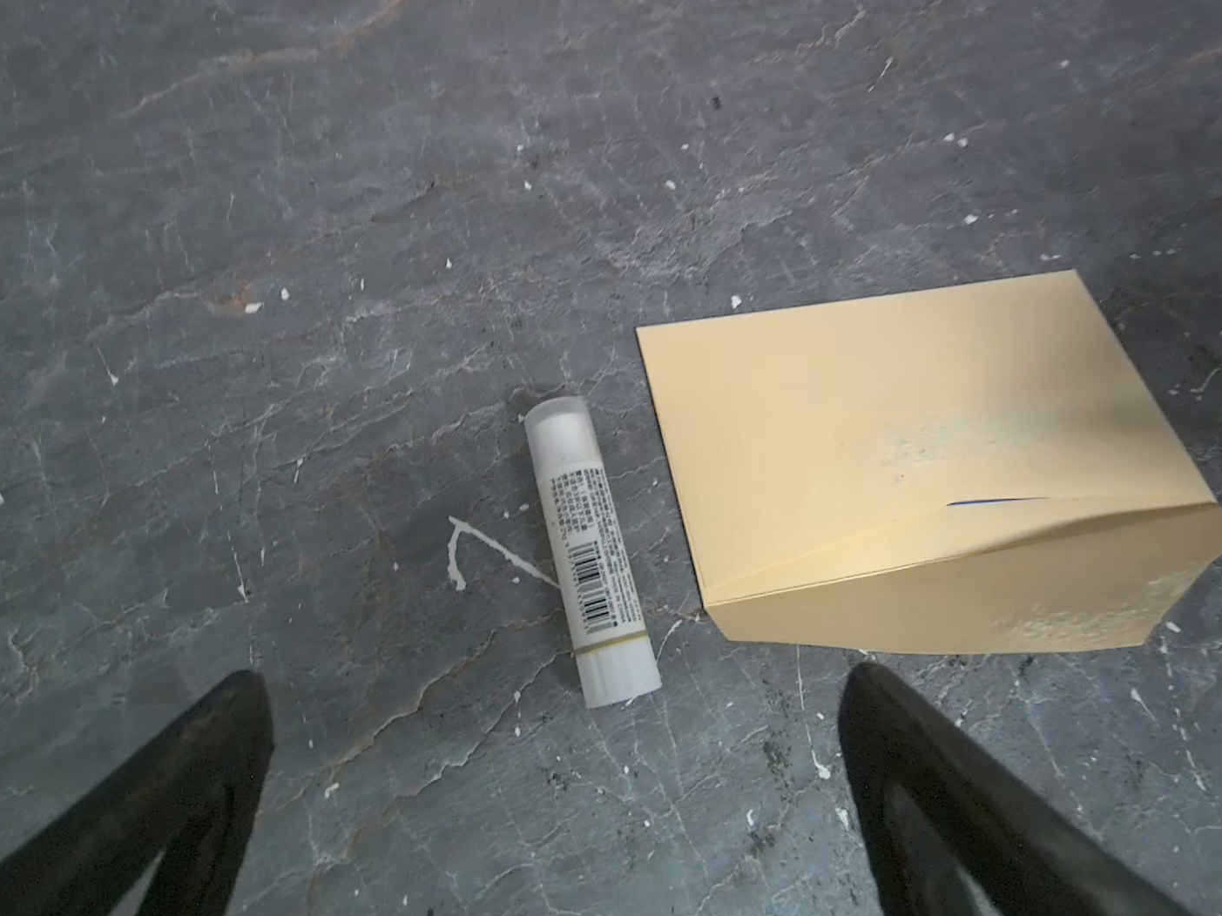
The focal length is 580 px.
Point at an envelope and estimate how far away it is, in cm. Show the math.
Pixel: (942, 488)
Endpoints: (934, 290), (981, 652)
Span in the image = √((981 − 934)² + (652 − 290)²) = 365 px
Physical span ≈ 14.8 cm
Distance from the camera = focal length × physical span / span in the image = 580 × 14.8 / 365 = 23.5 cm
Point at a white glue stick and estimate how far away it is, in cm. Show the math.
Pixel: (588, 550)
Endpoints: (554, 558), (621, 541)
Span in the image = √((621 − 554)² + (558 − 541)²) = 69 px
Physical span ≈ 2.3 cm
Distance from the camera = focal length × physical span / span in the image = 580 × 2.3 / 69 = 19.3 cm
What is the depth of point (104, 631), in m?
0.200
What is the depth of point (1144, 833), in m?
0.189
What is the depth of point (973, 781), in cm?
6.8
